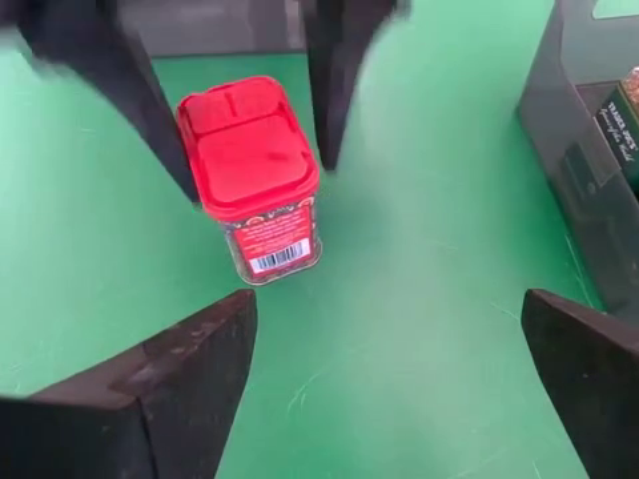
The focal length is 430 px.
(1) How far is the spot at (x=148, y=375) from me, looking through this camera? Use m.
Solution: 0.065
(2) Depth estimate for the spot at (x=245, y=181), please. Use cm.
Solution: 16.6
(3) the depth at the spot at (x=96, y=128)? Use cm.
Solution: 28.7
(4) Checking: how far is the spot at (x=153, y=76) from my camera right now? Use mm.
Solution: 155
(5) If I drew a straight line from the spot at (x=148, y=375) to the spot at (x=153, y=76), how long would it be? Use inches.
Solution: 4.9
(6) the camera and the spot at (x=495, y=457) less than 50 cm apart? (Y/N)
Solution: Y
